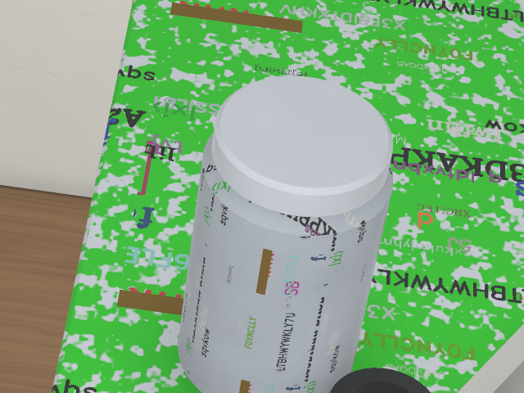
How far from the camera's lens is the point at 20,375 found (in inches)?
78.41

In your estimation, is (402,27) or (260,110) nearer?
(260,110)

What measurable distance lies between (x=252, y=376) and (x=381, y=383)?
0.190 feet

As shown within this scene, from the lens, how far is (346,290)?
773 millimetres

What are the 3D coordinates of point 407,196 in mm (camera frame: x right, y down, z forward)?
(69, 0, 933)

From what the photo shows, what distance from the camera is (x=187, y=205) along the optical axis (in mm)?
909

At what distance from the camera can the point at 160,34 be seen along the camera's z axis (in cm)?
100.0

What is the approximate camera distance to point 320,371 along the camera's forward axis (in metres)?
0.80

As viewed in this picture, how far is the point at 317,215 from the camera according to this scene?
739 mm

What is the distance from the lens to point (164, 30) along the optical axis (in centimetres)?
100.3

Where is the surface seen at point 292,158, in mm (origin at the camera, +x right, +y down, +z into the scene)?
(12, -14, 742)

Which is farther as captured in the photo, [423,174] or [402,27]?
[402,27]

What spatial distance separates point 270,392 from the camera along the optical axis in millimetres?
801

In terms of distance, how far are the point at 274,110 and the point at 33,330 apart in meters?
1.31

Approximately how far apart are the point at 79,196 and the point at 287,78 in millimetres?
1435

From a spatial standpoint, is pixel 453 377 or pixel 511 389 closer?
pixel 511 389

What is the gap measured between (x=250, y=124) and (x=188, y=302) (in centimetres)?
9.1

